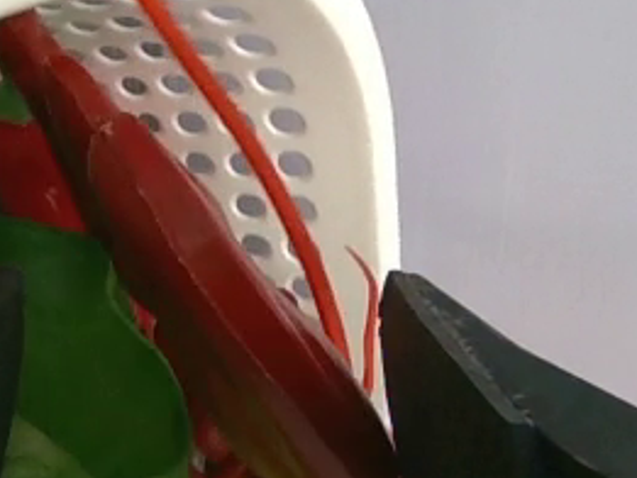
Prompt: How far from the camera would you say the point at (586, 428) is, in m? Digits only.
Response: 0.091

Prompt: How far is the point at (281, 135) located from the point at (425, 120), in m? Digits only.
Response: 0.047

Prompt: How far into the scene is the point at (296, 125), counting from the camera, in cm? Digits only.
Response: 21.2

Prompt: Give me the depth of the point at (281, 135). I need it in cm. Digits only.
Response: 21.6

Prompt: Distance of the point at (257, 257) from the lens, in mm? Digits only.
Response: 239

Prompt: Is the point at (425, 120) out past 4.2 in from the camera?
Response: yes

